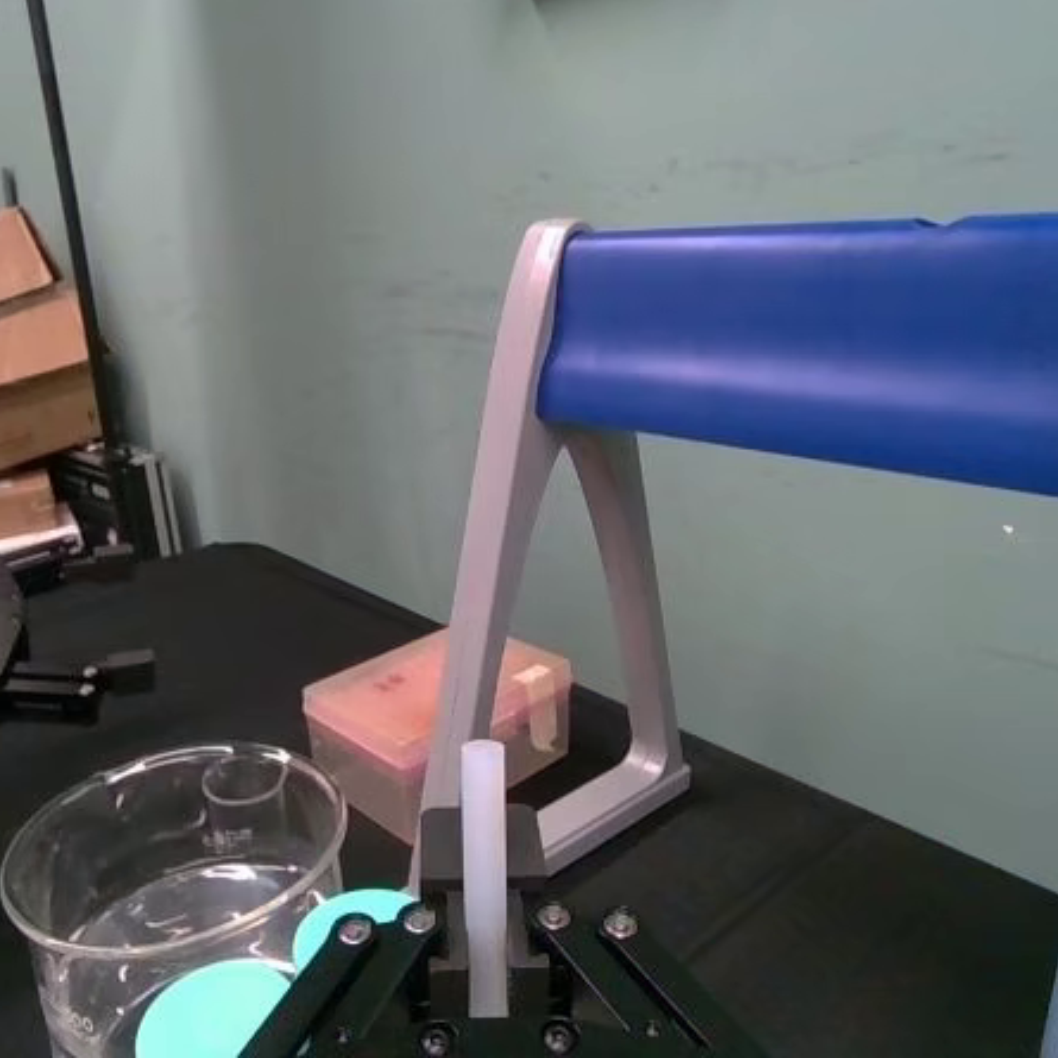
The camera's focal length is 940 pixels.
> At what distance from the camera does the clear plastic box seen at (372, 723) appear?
44.1 cm
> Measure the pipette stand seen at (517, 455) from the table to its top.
26.0 cm
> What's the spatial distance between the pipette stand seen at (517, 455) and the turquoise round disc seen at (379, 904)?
17.2 cm
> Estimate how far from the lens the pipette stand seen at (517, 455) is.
34.4 cm
